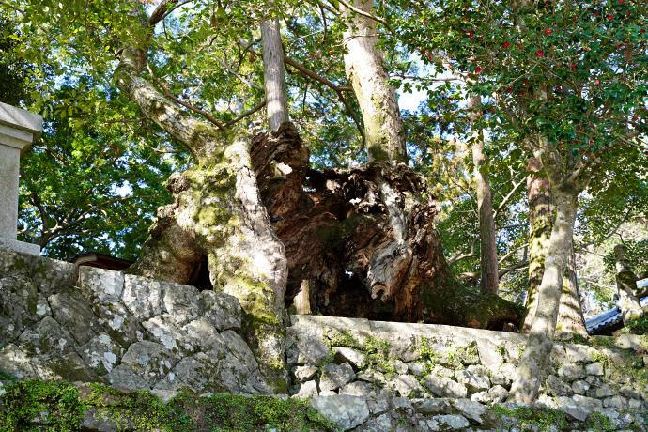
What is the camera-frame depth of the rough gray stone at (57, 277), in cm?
381.1
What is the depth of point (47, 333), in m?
3.537
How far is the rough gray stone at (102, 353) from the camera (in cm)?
378.6
